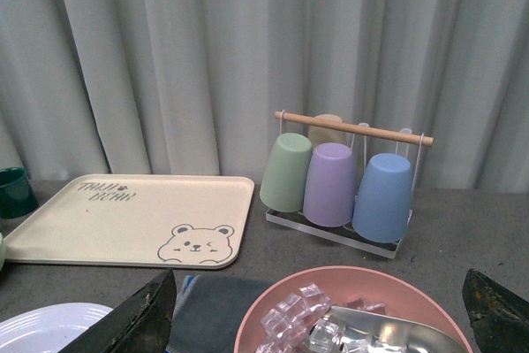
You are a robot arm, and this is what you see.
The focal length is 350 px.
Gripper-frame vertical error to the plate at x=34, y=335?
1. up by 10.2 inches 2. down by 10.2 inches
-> 2
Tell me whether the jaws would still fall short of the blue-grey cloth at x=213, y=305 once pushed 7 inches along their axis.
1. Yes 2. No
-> 1
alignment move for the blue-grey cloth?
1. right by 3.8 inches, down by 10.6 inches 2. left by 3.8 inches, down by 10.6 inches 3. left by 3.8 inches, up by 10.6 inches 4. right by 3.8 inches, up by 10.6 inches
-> 2
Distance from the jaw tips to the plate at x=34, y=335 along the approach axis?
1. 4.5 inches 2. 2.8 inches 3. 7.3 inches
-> 3
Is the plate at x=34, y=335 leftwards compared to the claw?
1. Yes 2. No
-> 1
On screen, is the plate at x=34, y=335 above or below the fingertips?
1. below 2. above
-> 1
